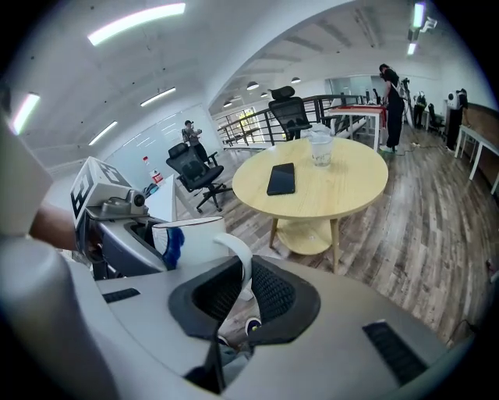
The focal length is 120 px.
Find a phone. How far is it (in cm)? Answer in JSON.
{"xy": [282, 178], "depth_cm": 35.1}
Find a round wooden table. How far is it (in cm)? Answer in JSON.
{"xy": [312, 183], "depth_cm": 29.9}
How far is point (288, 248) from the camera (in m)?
0.632
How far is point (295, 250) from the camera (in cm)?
60.2
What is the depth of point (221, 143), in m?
5.349
